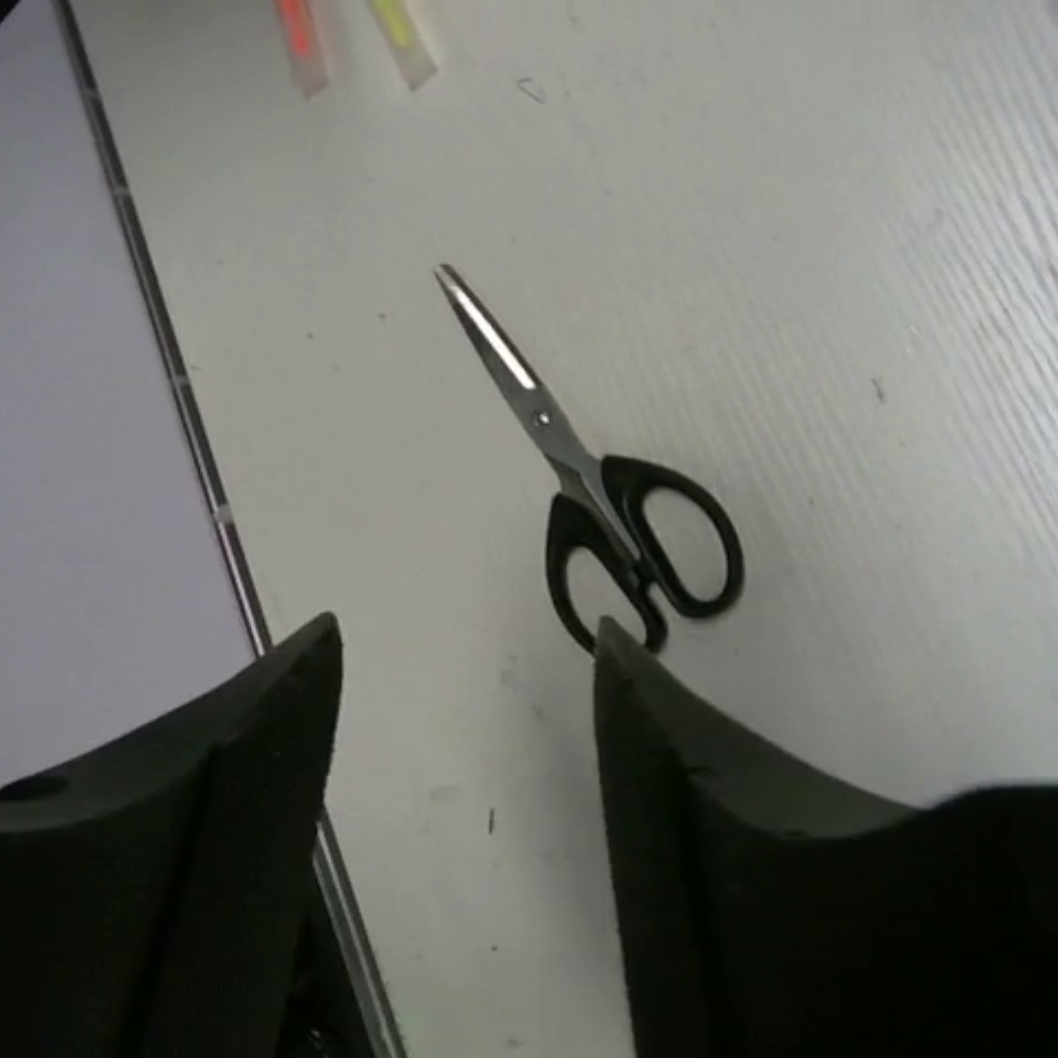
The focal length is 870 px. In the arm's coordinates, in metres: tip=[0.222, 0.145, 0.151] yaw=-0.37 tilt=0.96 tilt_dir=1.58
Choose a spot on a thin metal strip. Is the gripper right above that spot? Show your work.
Thin metal strip: at (331, 876)
Where the gripper would land: (687, 588)
Offset right in the image ≈ -0.147 m
Offset up in the image ≈ -0.124 m
Image right, in the arm's axes = (cos(yaw), sin(yaw)) = (cos(-0.37), sin(-0.37)) = (0.932, -0.362)
Image up, in the arm's axes = (-sin(yaw), cos(yaw)) = (0.362, 0.932)
Move = offset right × image right + offset up × image up = -0.147 × (0.932, -0.362) + (-0.124) × (0.362, 0.932) = (-0.182, -0.062) m
Goal = tip + move = (0.222, 0.145) + (-0.182, -0.062) = (0.040, 0.083) m
Length of the move = √((-0.182)² + (-0.062)²) = 0.192 m
Lined up (within 0.02 m)? 0.192 ≥ 0.02, so no
